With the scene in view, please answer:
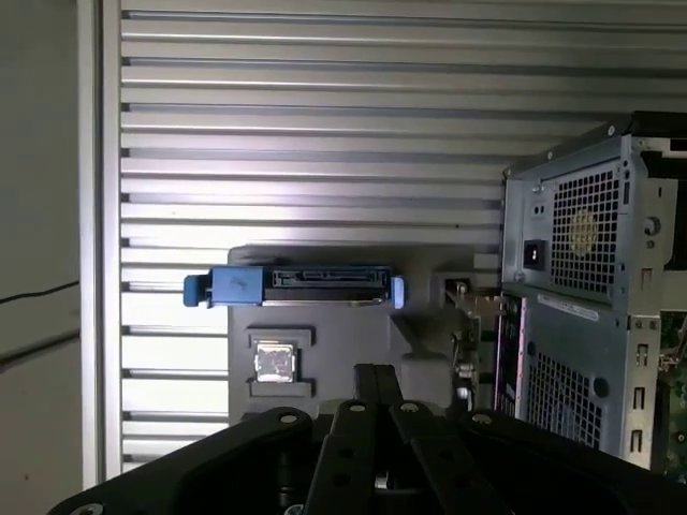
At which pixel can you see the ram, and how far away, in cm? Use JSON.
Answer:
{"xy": [470, 305], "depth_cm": 30.6}

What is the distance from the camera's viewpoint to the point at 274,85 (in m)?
0.372

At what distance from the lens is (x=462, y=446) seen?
0.302 feet

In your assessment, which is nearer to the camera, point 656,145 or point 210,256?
point 656,145

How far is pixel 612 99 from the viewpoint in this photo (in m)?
0.375

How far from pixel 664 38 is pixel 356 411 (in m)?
0.450

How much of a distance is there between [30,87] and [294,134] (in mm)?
1219

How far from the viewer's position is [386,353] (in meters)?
0.376

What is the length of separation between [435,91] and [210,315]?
28.3cm

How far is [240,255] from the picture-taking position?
1.232 ft

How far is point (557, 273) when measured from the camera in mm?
309

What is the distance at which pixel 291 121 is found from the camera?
0.374 meters

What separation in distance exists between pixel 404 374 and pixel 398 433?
13.6 cm

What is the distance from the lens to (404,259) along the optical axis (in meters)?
0.377

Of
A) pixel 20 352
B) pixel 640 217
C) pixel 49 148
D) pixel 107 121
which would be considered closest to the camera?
pixel 640 217

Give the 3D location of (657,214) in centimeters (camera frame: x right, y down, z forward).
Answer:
(15.5, -2.4, 20.8)

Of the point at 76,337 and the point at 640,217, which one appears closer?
the point at 640,217

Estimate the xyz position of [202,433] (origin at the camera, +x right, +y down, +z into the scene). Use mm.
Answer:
(-130, 158, 387)
